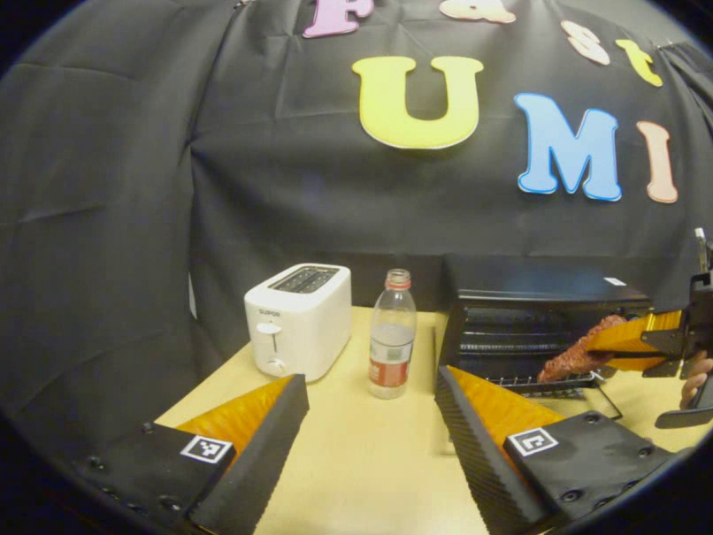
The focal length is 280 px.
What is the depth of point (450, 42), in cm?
58.1
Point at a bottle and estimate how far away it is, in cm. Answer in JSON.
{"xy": [392, 334], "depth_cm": 36.8}
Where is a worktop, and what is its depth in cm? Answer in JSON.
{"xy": [361, 456], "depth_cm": 27.0}
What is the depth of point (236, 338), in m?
0.841
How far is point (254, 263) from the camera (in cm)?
77.6
